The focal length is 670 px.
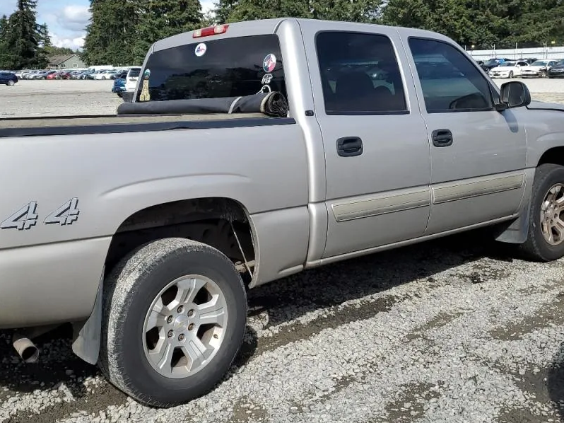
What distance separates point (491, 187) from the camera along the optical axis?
504 centimetres

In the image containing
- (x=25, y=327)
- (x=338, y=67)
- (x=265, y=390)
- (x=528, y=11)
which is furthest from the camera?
(x=528, y=11)

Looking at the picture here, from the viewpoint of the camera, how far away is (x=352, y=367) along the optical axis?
3.80 m

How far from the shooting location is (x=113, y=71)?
244 ft

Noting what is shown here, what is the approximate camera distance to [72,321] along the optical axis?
121 inches

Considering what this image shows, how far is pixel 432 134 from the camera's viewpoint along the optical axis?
15.0 ft

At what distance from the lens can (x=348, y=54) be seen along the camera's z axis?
428 cm

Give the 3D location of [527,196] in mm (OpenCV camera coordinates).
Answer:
(1923, -116, 5427)

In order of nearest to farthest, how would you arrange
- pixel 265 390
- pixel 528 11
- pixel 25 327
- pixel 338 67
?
pixel 25 327 → pixel 265 390 → pixel 338 67 → pixel 528 11

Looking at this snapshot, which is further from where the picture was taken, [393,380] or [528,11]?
[528,11]

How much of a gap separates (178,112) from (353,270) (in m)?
2.01

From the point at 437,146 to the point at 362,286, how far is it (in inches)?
49.0

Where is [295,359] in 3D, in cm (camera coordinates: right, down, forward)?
(7, 85, 389)

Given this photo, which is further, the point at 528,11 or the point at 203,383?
the point at 528,11

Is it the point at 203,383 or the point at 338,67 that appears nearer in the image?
the point at 203,383

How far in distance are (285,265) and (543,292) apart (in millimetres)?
2284

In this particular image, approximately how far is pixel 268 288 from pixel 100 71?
253ft

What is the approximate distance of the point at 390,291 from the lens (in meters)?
5.08

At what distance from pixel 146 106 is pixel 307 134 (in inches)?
58.7

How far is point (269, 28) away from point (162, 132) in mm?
1268

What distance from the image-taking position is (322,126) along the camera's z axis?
3.90 meters

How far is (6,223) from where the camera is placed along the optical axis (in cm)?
272

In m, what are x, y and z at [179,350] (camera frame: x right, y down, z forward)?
(-0.52, 0.70, 3.39)
